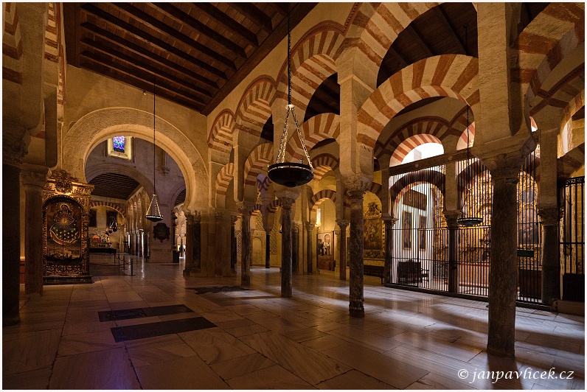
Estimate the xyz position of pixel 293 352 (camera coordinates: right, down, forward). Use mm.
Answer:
(4, 1547, 3037)

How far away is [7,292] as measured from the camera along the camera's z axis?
3.63 meters

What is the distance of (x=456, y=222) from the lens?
7277 millimetres

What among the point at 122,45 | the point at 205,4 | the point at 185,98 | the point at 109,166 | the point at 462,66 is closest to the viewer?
the point at 462,66

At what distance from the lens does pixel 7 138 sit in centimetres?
334

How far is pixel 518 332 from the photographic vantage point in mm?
4035

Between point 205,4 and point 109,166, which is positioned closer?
point 205,4

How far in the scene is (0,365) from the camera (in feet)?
6.64

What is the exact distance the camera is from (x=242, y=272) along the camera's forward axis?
25.4ft

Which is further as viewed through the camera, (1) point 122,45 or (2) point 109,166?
(2) point 109,166

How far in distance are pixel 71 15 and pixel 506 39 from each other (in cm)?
739

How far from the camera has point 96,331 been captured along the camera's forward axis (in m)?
3.59

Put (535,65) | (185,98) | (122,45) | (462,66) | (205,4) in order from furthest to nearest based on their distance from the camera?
(185,98), (122,45), (205,4), (462,66), (535,65)

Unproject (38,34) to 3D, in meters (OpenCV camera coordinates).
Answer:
(-3.07, -1.95, 3.71)

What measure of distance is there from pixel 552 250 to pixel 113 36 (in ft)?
32.7

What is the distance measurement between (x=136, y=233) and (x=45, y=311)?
18.4m

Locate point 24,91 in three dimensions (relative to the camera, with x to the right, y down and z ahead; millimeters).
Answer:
(-3030, -1176, 3469)

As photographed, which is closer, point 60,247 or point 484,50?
point 484,50

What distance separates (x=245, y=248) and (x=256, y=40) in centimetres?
481

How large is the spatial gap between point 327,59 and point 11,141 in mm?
4777

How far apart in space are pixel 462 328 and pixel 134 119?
879cm

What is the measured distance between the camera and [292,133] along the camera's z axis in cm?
641

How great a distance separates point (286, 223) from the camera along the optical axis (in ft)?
20.9
